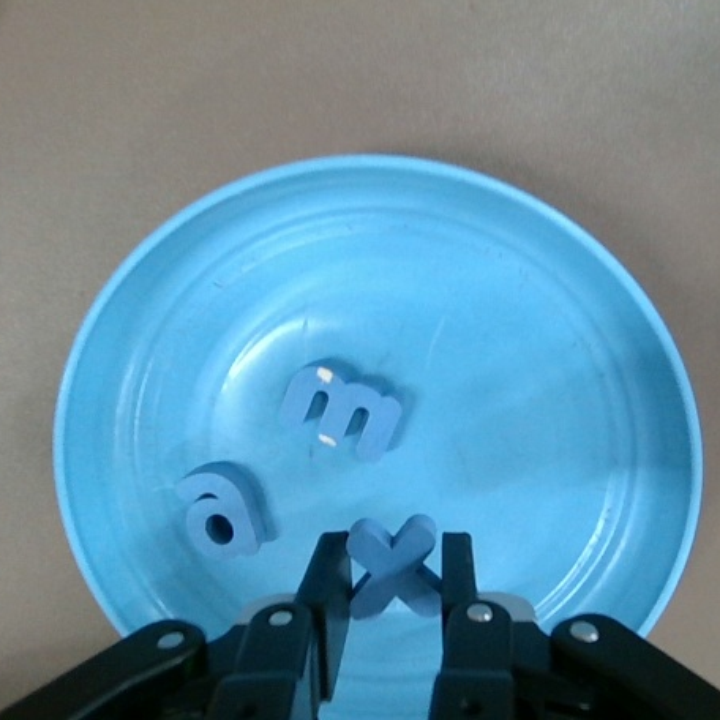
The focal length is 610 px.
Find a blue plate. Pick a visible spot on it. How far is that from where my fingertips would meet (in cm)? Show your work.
Where the fingertips would meet: at (394, 566), depth ≈ 16.4 cm
Blue plate: at (548, 442), depth ≈ 20.2 cm
Forward = object depth - fingertip depth = 20.2 - 16.4 = 3.8 cm
Right of the fingertips ≈ 4.8 cm
Down from the fingertips ≈ -2.7 cm
Straight-line distance = √(forward² + right² + down²) = √(3.8² + 4.8² + (-2.7)²) = 6.7 cm
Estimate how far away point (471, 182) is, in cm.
16.7
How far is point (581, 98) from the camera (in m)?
0.187
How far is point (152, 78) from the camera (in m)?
0.188
